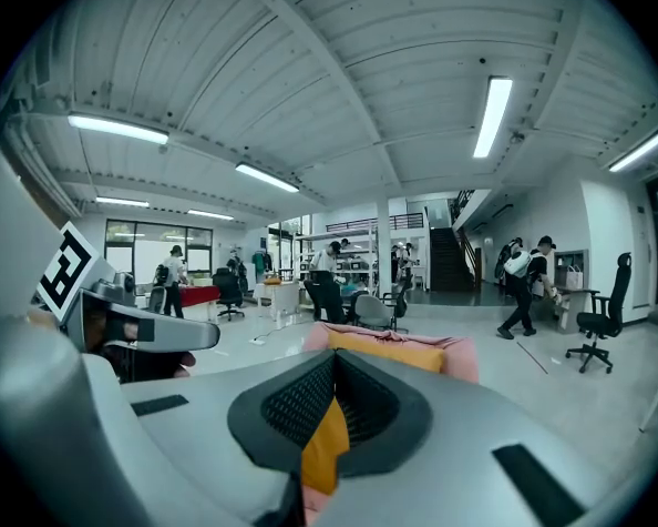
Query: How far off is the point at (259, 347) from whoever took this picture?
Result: The camera is 2.09 m from the point at (259, 347).
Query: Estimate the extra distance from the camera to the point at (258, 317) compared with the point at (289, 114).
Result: by 1.83 m
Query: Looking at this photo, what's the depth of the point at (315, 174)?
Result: I'd say 2.91 m.
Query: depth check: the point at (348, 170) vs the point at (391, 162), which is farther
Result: The point at (348, 170) is farther.
